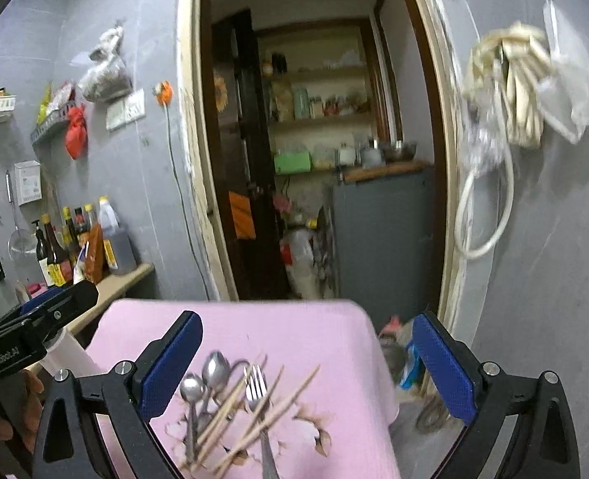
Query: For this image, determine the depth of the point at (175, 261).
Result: Looks like 73.6 centimeters.
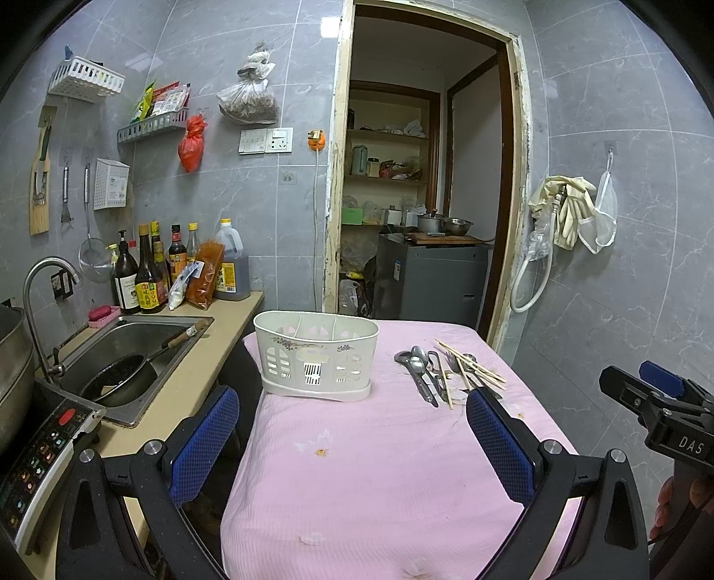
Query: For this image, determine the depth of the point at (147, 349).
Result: Looks like 59.6 centimeters.
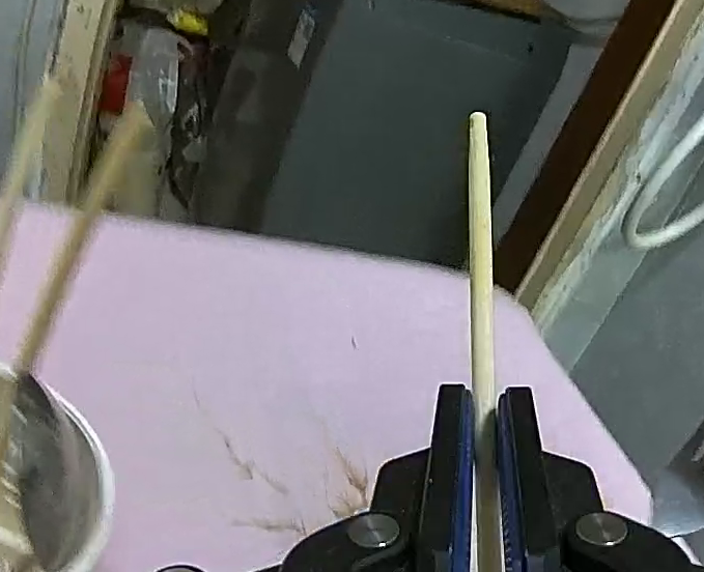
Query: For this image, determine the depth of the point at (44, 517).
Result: Looks like 11.7 centimeters.
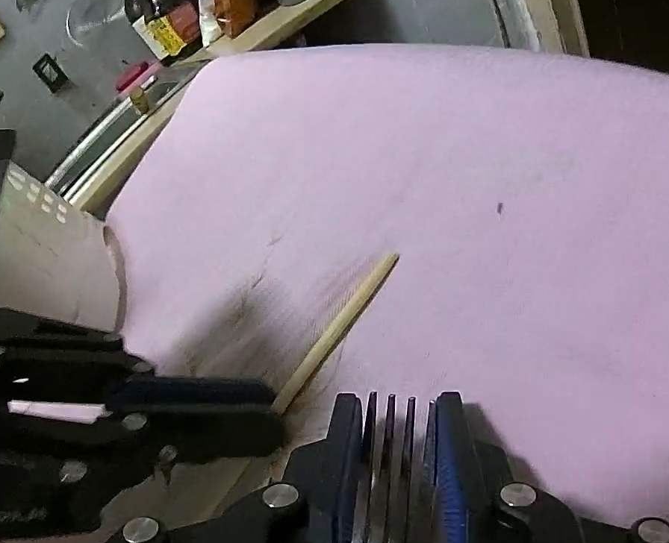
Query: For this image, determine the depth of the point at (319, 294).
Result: Looks like 17.7 centimeters.
